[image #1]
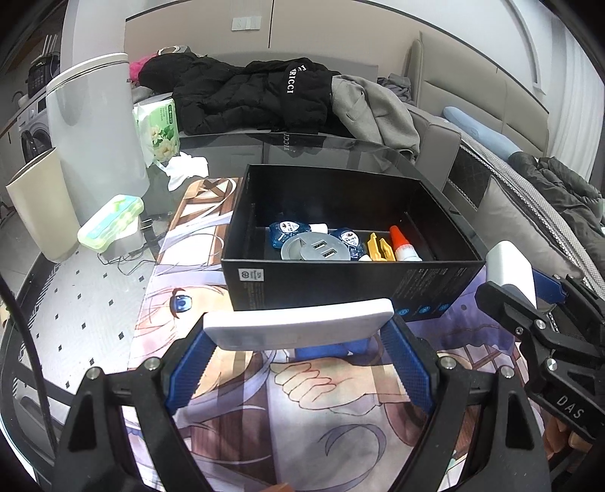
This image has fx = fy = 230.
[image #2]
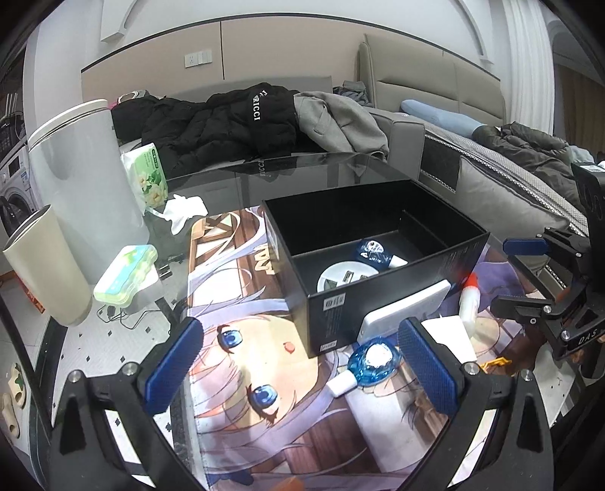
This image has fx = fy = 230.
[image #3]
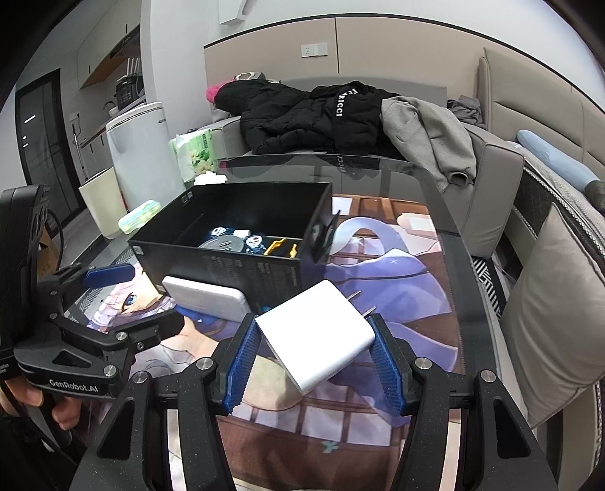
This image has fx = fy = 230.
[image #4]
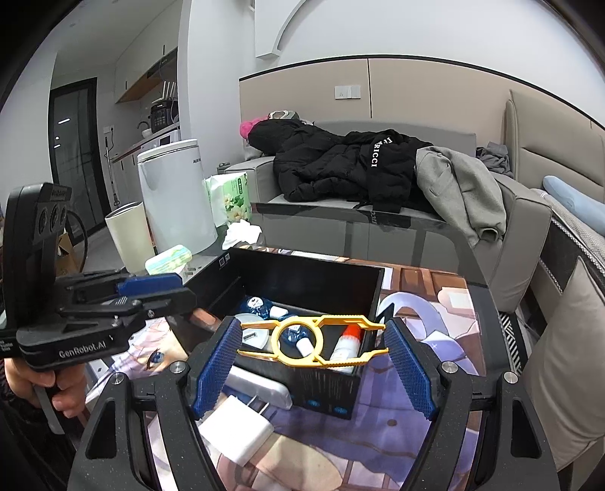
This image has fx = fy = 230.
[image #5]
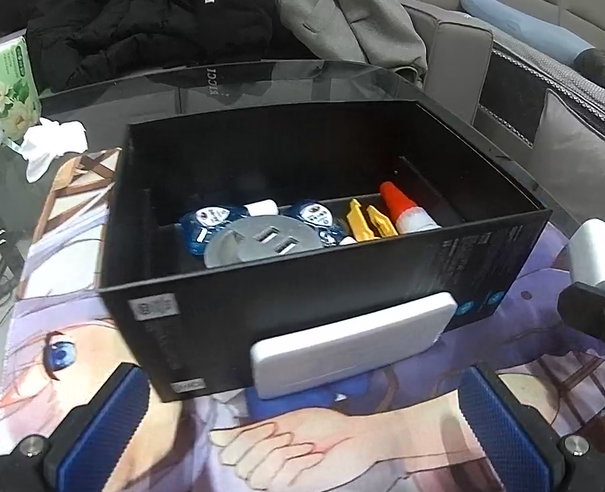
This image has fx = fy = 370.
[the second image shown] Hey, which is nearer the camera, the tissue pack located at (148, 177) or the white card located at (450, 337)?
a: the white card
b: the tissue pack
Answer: a: the white card
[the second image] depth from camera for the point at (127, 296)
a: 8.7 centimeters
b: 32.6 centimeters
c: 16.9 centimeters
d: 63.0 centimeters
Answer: c: 16.9 centimeters
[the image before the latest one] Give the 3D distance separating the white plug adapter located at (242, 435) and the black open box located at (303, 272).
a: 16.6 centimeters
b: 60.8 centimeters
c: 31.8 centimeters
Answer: a: 16.6 centimeters
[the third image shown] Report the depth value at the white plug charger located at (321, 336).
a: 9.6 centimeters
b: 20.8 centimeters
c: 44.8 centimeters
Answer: a: 9.6 centimeters
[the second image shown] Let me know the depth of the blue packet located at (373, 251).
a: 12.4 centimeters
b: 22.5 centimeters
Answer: b: 22.5 centimeters
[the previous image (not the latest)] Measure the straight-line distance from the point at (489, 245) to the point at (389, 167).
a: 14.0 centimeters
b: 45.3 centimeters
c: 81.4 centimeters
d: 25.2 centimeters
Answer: b: 45.3 centimeters
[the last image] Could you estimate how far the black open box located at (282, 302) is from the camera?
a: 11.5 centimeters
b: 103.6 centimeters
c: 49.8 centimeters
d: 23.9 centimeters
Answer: a: 11.5 centimeters
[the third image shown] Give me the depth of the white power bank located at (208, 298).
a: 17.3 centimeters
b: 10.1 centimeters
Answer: a: 17.3 centimeters
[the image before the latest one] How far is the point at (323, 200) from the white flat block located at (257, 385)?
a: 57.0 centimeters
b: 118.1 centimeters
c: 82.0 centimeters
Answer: c: 82.0 centimeters
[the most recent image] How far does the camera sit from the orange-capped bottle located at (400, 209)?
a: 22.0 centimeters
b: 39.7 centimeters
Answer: a: 22.0 centimeters
